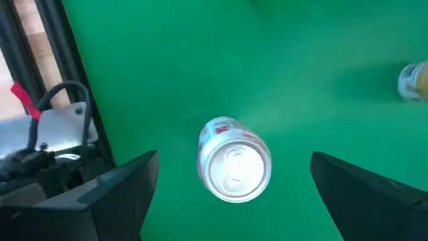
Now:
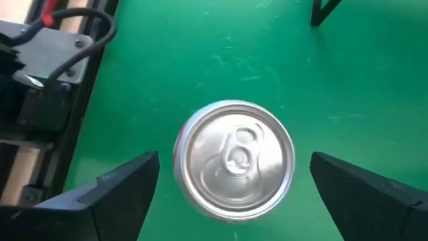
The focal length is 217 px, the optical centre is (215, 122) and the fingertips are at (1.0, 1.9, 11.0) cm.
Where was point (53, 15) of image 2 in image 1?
[39, 107]
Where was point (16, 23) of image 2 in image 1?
[20, 118]
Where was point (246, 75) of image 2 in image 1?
[214, 70]
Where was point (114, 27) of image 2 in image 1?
[87, 91]
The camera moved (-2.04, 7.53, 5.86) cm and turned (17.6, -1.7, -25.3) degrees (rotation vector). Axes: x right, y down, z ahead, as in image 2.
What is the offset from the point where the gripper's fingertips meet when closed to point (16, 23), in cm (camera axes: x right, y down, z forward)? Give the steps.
In image 1: (20, 118)
Lens distortion: small
Without the rotation = (20, 118) rotated by (-17.6, 1.7, 25.3) degrees = (40, 103)
Parallax in y = 103 - 23 = 80 px
Pixels from centre = 103 - 122 = -19 px
Depth = (focal length · move down - pixels from centre · move ahead) / parallax = (217 · 7.53 - (-19) · 5.86) / 80 = (1634.01 - (-111.34)) / 80 = 1745.35 / 80 = 21.8 cm
Right of the camera ≈ -20.2 cm
Down from the camera ≈ -10.1 cm
From the fingertips = (right, down, depth) - fingertips = (-20.2, -10.1, 21.8) - (1.0, 1.9, 11.0) = (-21.2, -12.0, 10.8) cm
Between the fingers? no
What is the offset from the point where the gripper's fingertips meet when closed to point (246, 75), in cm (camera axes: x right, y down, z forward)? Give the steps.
In image 1: (214, 70)
Lens distortion: small
Without the rotation = (214, 70) rotated by (-17.6, 1.7, 25.3) degrees = (228, 141)
Parallax in y = 141 - 75 = 66 px
Pixels from centre = 141 - 122 = 19 px
Depth = (focal length · move down - pixels from centre · move ahead) / parallax = (217 · 7.53 - 19 · 5.86) / 66 = (1634.01 - 111.34) / 66 = 1522.67 / 66 = 23.1 cm
Right of the camera = (x - centre x) · depth / focal length = (246 - 215) · 23.1 / 217 = 3.3 cm
Down from the camera = (y - centre y) · depth / focal length = (75 - 122) · 23.1 / 217 = -5.0 cm
From the fingertips = (right, down, depth) - fingertips = (3.3, -5.0, 23.1) - (1.0, 1.9, 11.0) = (2.3, -6.9, 12.1) cm
Between the fingers? no
